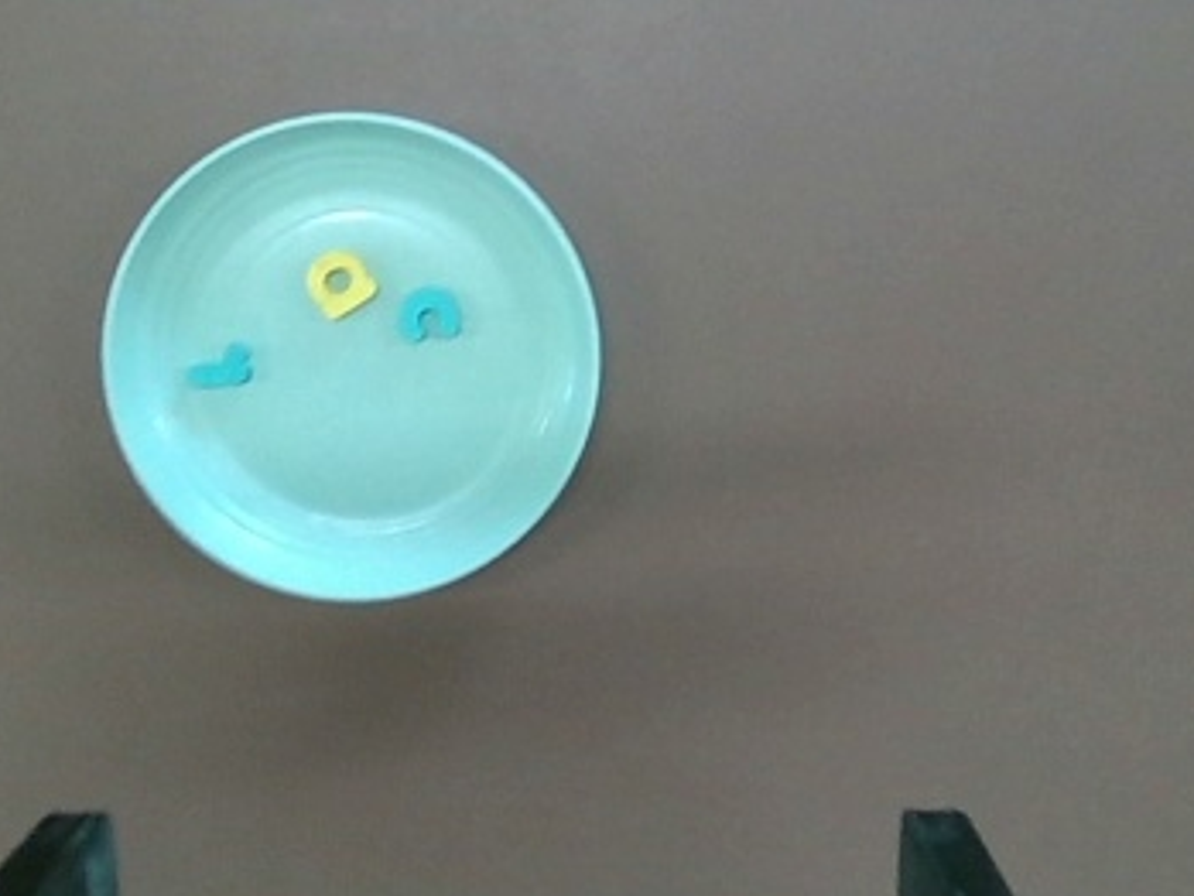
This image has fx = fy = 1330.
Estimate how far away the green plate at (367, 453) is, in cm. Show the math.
Actual span ≈ 19.7 cm
Edge pixels: (104, 357), (597, 357)
Span in pixels = 597 - 104 = 493 px
Distance = focal length * actual span / span in pixels = 1330 * 19.7 / 493 = 53.1 cm
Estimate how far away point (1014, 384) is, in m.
0.57
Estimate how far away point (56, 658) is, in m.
0.57
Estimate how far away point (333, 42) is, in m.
0.54
